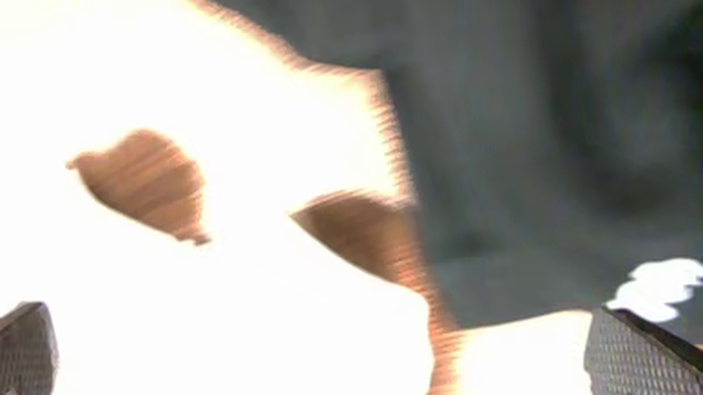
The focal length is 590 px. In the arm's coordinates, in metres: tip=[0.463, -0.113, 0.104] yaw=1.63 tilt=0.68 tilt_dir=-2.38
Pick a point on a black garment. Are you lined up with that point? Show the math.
Black garment: at (624, 2)
Where the gripper would land if lowered straight down: (478, 253)
Error right in the picture ~ 0.044 m
Error up in the picture ~ 0.060 m
Picture right, in the arm's axes = (cos(yaw), sin(yaw)) = (cos(1.63), sin(1.63)) = (-0.059, 0.998)
Picture up, in the arm's axes = (-sin(yaw), cos(yaw)) = (-0.998, -0.059)
Move = error right * picture right + error up * picture up = 0.044 * (-0.059, 0.998) + 0.060 * (-0.998, -0.059) = (-0.062, 0.040) m
New position = tip + move = (0.463, -0.113) + (-0.062, 0.040) = (0.401, -0.073) m
Length of the move = sqrt((-0.062)**2 + 0.040**2) = 0.074 m
Lined up (within 0.02 m)? 0.074 >= 0.02, so no
